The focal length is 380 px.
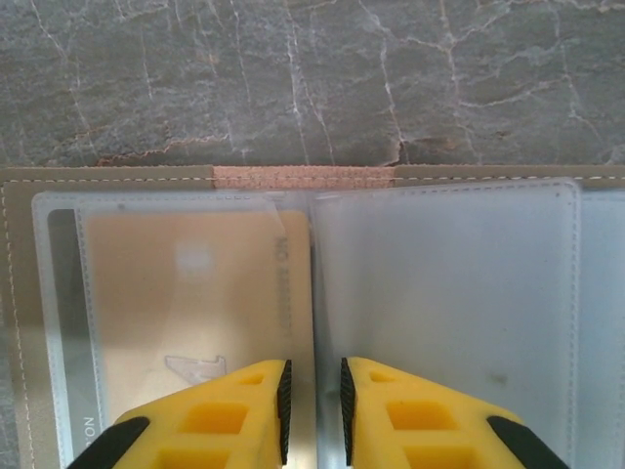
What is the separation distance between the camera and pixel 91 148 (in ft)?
0.33

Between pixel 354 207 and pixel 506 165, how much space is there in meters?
0.04

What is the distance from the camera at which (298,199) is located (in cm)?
8.7

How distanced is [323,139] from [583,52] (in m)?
0.06

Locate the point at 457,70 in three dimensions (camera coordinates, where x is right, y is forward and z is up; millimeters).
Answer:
(31, 84, 35)

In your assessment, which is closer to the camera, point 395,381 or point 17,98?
point 395,381

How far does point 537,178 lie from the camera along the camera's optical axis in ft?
0.26

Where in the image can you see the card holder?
(449, 293)

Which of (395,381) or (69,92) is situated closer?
(395,381)

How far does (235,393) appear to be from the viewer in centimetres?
7.2

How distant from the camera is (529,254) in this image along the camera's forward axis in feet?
0.26

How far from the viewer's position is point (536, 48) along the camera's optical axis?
81 millimetres

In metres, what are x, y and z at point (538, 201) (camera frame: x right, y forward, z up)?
(0.045, 0.077, 0.006)

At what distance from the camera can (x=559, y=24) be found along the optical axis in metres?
0.08

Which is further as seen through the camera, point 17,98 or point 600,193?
point 17,98

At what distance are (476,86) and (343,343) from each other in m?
0.07

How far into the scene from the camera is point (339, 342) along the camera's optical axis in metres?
0.09

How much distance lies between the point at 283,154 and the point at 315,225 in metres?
0.02
